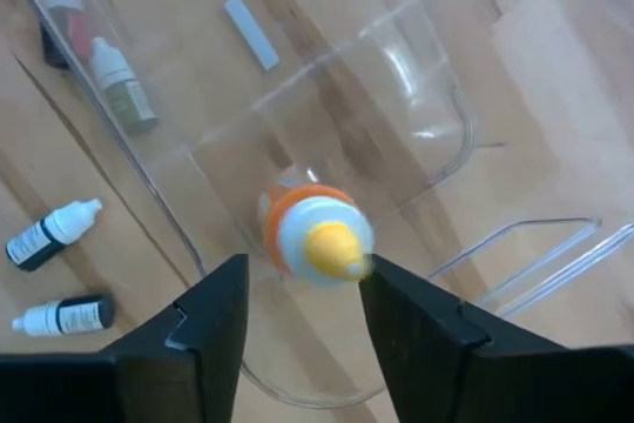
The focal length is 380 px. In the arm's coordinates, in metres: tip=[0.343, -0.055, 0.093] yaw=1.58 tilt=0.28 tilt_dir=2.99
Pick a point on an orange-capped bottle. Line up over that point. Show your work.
Orange-capped bottle: pixel (316, 239)
Spot straight below the gripper: (313, 276)
Offset right in the picture ~ -0.001 m
Offset up in the picture ~ 0.011 m
Picture right, in the arm's axes = (cos(yaw), sin(yaw)) = (cos(1.58), sin(1.58)) = (-0.009, 1.000)
Picture up, in the arm's axes = (-sin(yaw), cos(yaw)) = (-1.000, -0.009)
Move = offset right * picture right + offset up * picture up = -0.001 * (-0.009, 1.000) + 0.011 * (-1.000, -0.009) = (-0.011, -0.001) m
Target = tip + move = (0.343, -0.055) + (-0.011, -0.001) = (0.332, -0.056) m
Distance to move = sqrt((-0.011)**2 + (-0.001)**2) = 0.011 m
Lined up to begin with (within 0.02 m)? 0.011 < 0.02, so yes
